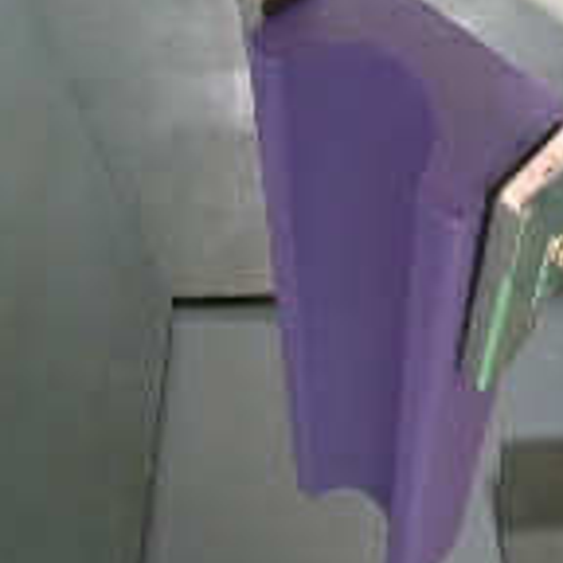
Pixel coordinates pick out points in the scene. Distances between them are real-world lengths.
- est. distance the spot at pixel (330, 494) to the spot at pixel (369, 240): 0.21 meters.
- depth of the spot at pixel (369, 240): 0.17 meters.
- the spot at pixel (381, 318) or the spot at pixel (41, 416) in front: The spot at pixel (381, 318).
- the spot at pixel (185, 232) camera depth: 0.44 meters.
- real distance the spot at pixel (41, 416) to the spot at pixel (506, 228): 0.28 meters.
